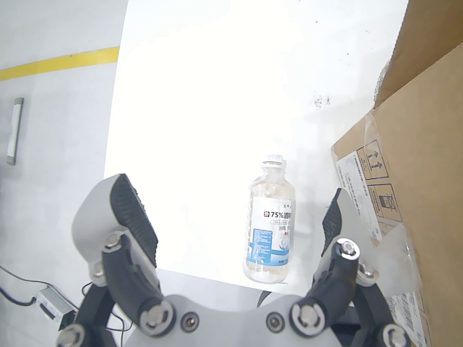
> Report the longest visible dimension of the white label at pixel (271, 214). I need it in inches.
3.5 in
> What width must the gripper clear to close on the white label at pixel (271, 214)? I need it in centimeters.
5.5 cm
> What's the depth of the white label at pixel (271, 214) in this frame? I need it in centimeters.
26.9 cm
